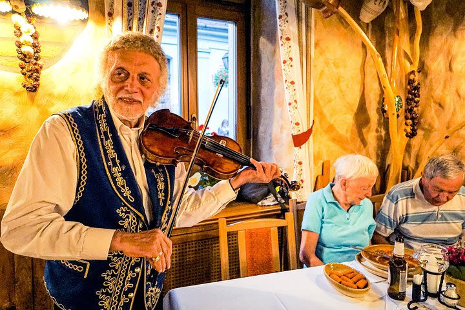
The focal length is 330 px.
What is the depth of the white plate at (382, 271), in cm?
160.7
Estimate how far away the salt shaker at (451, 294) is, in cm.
132.4
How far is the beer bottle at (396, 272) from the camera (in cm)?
136.4
